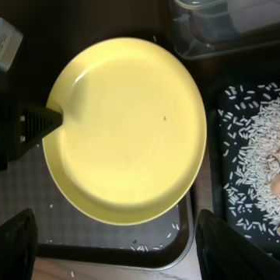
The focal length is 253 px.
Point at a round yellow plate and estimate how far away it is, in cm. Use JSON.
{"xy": [128, 127], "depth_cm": 27.1}
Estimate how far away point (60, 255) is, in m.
0.306
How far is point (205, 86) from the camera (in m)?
0.245
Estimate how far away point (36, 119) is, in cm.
26.4
